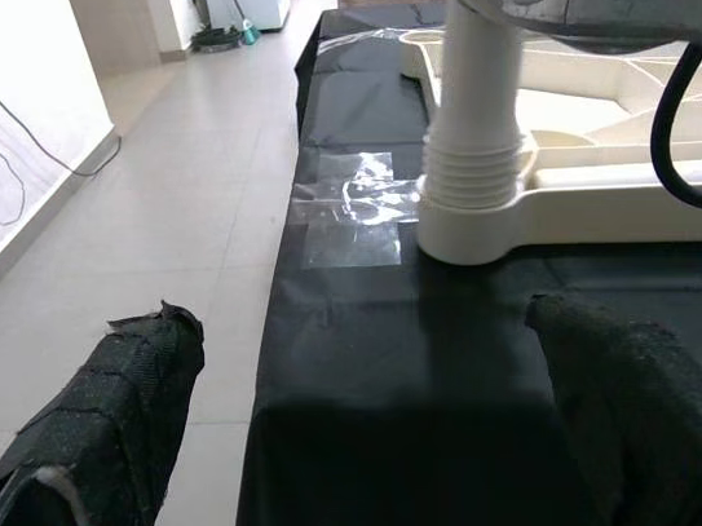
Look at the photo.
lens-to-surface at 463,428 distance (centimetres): 19.0
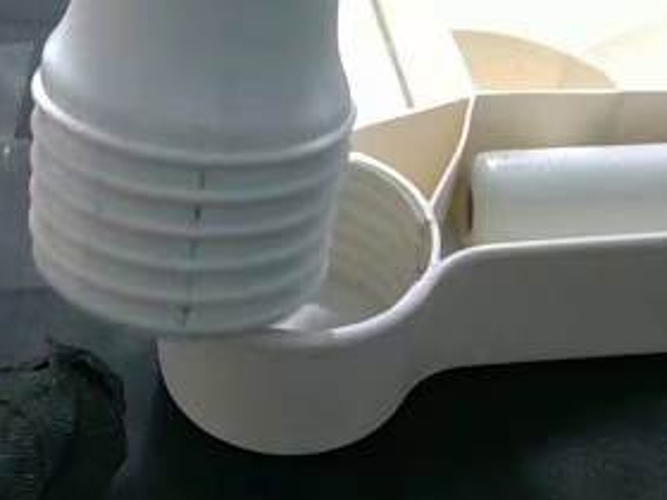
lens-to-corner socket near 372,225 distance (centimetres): 16.8
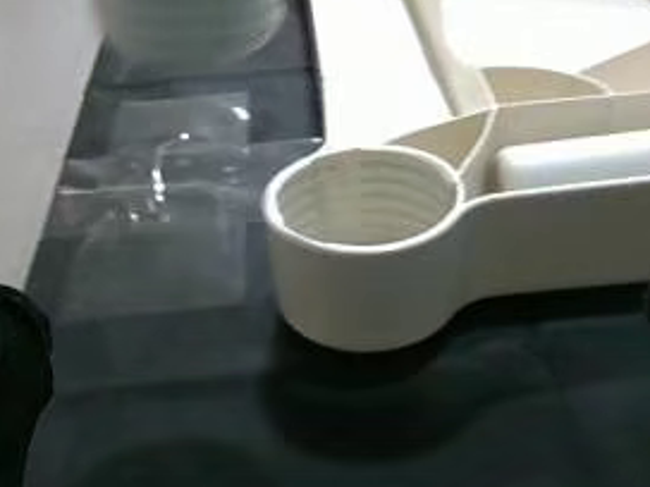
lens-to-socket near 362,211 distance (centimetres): 25.1
